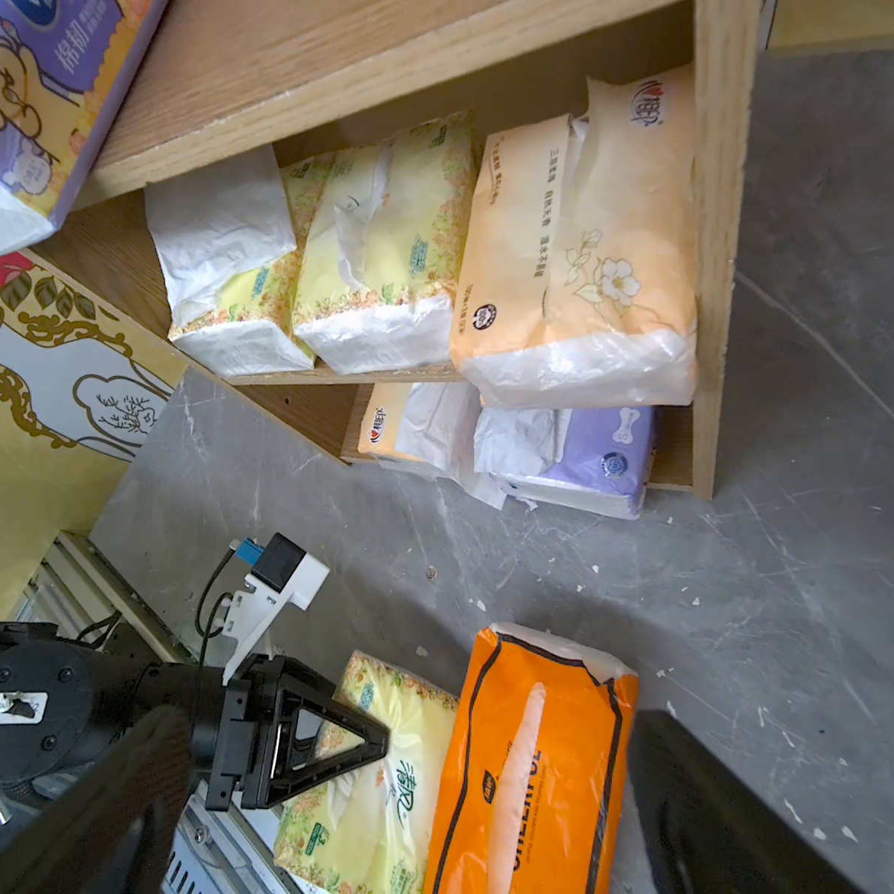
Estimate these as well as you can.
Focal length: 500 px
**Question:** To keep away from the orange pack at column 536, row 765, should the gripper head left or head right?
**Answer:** left

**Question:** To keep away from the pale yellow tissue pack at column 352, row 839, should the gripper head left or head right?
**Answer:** right

